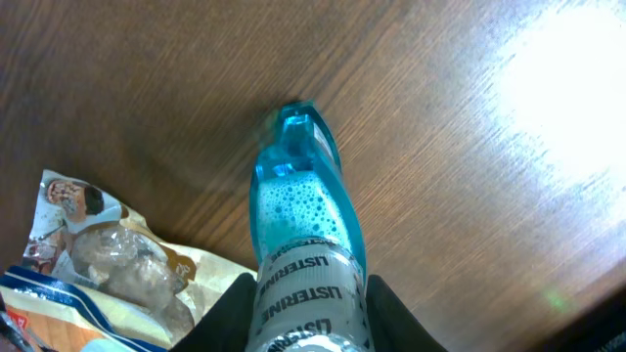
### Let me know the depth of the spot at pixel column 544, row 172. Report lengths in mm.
237 mm

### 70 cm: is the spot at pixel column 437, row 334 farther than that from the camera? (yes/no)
no

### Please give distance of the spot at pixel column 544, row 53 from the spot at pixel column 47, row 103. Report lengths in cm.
34.0 cm

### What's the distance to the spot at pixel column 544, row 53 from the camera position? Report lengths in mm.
207 mm

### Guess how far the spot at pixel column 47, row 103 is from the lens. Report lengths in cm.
22.0 cm

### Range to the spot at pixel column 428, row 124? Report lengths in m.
0.225 m

